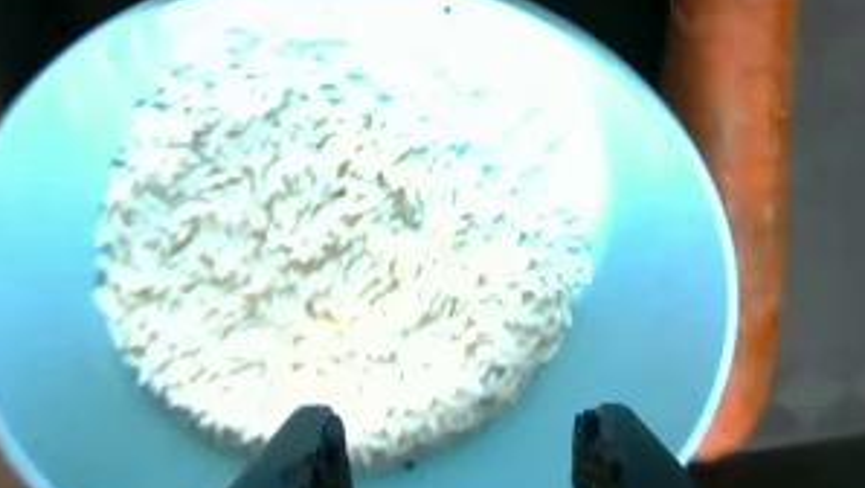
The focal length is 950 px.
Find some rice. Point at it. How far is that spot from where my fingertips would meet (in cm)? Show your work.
Where the fingertips would meet: at (453, 454), depth ≈ 9.5 cm
Rice: at (343, 236), depth ≈ 17.3 cm
Ahead = object depth - fingertip depth = 17.3 - 9.5 = 7.8 cm
Right of the fingertips ≈ -2.1 cm
Down from the fingertips ≈ -1.2 cm
Total distance = √(ahead² + right² + down²) = √(7.8² + (-2.1)² + (-1.2)²) = 8.2 cm
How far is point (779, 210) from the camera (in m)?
0.167
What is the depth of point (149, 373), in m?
0.176
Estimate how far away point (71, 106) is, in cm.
14.6
